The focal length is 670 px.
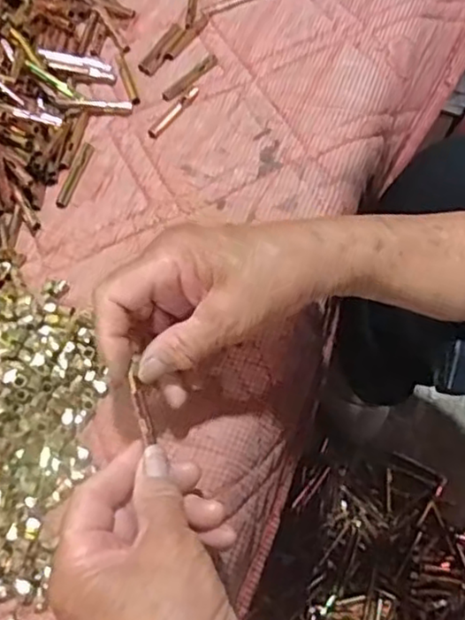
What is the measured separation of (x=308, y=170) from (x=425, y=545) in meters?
0.495

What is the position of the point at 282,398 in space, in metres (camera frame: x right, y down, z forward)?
(0.032, 0.055, 0.426)

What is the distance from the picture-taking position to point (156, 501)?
0.322 metres

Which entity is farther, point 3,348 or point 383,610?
point 383,610

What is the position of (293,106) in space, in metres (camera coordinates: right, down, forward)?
(0.049, -0.160, 0.512)

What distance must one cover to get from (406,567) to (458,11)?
0.589 metres

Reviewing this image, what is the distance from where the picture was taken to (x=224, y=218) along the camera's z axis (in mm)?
468

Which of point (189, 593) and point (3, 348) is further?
point (3, 348)

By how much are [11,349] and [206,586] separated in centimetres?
20.2

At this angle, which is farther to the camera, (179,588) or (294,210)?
(294,210)

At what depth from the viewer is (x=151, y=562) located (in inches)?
11.48

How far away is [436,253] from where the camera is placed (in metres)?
0.360

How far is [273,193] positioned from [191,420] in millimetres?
172

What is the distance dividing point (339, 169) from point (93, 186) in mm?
181

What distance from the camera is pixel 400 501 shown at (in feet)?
2.636

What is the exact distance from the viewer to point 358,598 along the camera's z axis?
73.6cm

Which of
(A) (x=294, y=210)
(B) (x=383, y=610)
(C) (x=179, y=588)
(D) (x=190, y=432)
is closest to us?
(C) (x=179, y=588)

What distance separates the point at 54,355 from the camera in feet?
1.369

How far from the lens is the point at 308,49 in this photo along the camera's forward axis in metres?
0.540

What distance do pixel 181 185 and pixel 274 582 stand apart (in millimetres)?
490

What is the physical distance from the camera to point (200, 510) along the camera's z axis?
334 mm

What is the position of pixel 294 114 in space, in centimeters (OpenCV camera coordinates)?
(4.9, -15.2, 50.7)

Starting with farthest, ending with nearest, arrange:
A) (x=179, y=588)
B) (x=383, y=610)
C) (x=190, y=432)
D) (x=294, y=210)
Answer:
(x=383, y=610), (x=294, y=210), (x=190, y=432), (x=179, y=588)
